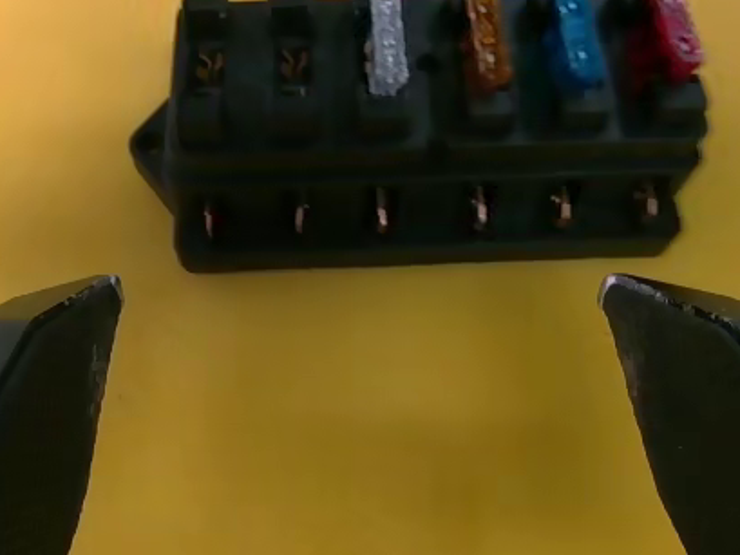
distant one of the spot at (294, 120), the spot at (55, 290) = the spot at (294, 120)
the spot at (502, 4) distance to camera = 12.9 centimeters
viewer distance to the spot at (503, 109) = 11.5 centimeters
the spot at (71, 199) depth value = 13.6 centimeters
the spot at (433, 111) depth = 11.9 centimeters
